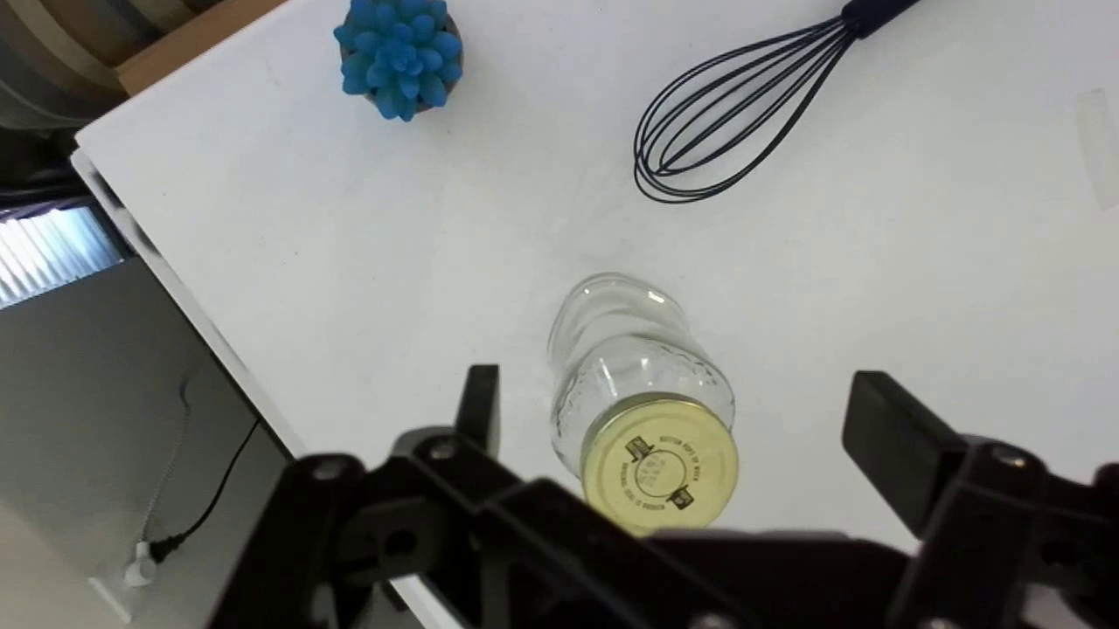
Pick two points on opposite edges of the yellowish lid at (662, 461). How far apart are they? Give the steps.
Real size ≈ 6.3 cm
Endpoints: (581, 473), (736, 451)
Size in the image = √((736 - 581)² + (473 - 451)²) = 157 px
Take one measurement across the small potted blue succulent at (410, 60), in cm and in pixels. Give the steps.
Real size ≈ 5.6 cm
Endpoints: (343, 60), (462, 60)
Size in the image = 462 - 343 = 119 px
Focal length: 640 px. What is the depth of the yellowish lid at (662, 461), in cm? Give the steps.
Distance = focal length · real size / size in the image = 640 · 6.3 / 157 = 25.7 cm
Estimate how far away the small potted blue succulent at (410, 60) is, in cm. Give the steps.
Distance = focal length · real size / size in the image = 640 · 5.6 / 119 = 30.1 cm
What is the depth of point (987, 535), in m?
0.088
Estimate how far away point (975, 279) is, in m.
0.423
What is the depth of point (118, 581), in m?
0.722
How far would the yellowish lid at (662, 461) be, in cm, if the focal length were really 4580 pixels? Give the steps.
Distance = focal length · real size / size in the image = 4580 · 6.3 / 157 = 183.8 cm
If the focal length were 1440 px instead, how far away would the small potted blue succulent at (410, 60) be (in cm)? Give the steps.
Distance = focal length · real size / size in the image = 1440 · 5.6 / 119 = 67.8 cm
